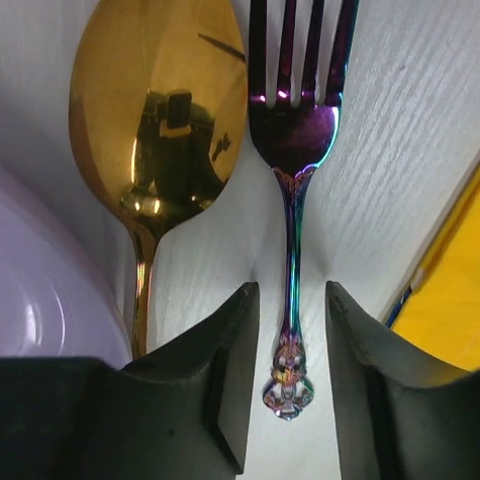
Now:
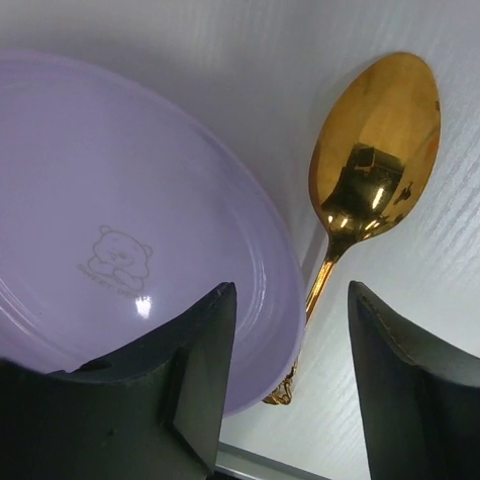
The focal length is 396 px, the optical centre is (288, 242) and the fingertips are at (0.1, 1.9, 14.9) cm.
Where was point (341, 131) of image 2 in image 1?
[115, 79]
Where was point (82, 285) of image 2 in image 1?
out of view
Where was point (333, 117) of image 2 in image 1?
[91, 56]
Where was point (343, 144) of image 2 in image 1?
[122, 95]
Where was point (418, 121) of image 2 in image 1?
[217, 52]
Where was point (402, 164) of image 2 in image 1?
[211, 115]
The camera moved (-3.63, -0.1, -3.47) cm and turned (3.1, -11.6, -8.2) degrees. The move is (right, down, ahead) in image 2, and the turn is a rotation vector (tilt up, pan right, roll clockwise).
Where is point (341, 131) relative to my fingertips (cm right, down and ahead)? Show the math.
Same point in image 1: (115, 79)
Lens distortion: small
Corrected for the turn = (115, 79) rotated by (-3.1, 11.6, 8.2) degrees = (227, 96)
Parallax in x = 227 - 341 = -114 px
Pixels from centre = 227 - 288 = -61 px
Depth = (focal length * move right - pixels from centre * move ahead) / parallax = (396 * (-3.63) - (-61) * (-3.47)) / (-114) = (-1437.48 - 211.67) / (-114) = -1649.15 / (-114) = 14.5 cm
Right of the camera = (x - centre x) * depth / focal length = (341 - 288) * 14.5 / 396 = 1.9 cm
Down from the camera = (y - centre y) * depth / focal length = (131 - 242) * 14.5 / 396 = -4.1 cm
From the fingertips = (right, down, depth) - fingertips = (1.9, -4.1, 14.5) - (0.1, 1.9, 14.9) = (1.8, -6.0, -0.4) cm
Would the fingertips close on that exact spot? no
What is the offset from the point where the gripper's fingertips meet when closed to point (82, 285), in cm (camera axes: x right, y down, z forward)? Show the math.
Same point in image 1: out of view, so can't triangulate
Estimated depth ~ 21.5 cm
Right of the camera = (x - centre x) * depth / focal length = (82 - 288) * 21.5 / 396 = -11.2 cm
Down from the camera = (y - centre y) * depth / focal length = (285 - 242) * 21.5 / 396 = 2.3 cm
From the fingertips = (right, down, depth) - fingertips = (-11.2, 2.3, 21.5) - (0.1, 1.9, 14.9) = (-11.3, 0.4, 6.6) cm
Would the fingertips close on that exact spot? no
